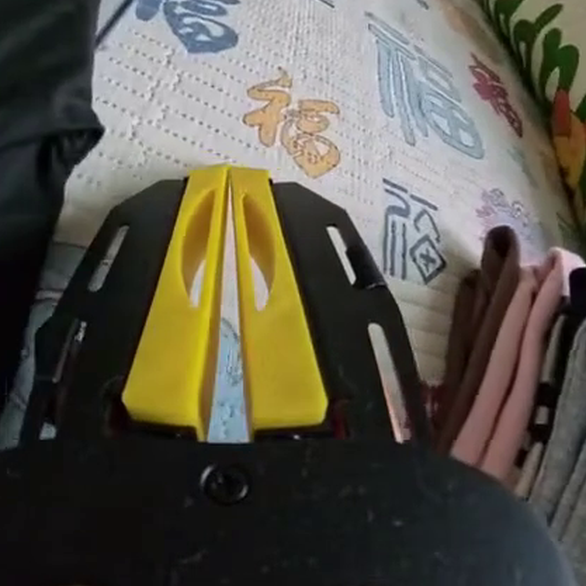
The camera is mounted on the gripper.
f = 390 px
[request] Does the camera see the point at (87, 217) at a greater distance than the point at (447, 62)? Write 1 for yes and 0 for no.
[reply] 0
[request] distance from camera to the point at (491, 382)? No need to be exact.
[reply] 30 cm
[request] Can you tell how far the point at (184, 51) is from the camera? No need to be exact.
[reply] 26 cm
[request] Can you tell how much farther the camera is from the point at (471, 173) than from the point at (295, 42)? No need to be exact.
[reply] 13 cm
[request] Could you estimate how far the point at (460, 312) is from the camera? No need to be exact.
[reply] 37 cm
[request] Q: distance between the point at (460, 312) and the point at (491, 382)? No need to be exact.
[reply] 9 cm
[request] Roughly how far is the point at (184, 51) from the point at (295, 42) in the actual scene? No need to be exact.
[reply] 14 cm
